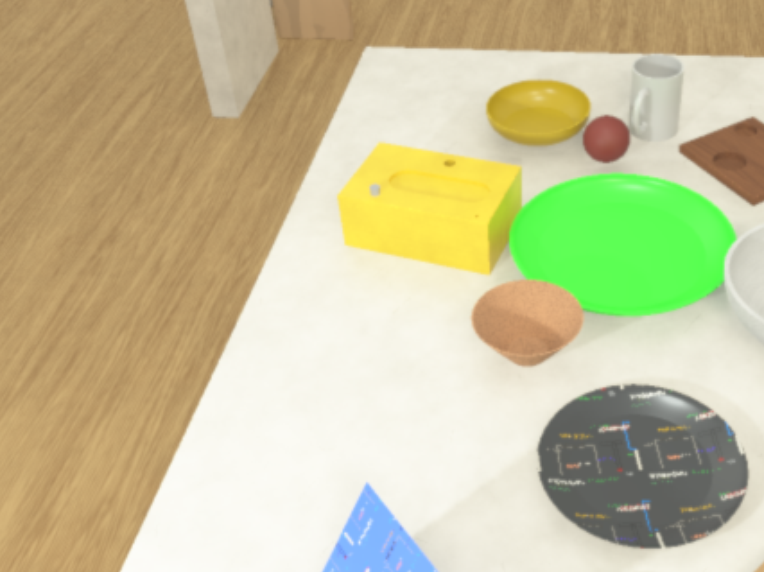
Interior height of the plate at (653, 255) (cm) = 2
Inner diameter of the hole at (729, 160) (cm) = 4
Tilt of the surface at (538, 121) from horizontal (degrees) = 0
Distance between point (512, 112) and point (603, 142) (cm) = 18
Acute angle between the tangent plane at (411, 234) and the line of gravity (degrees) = 0
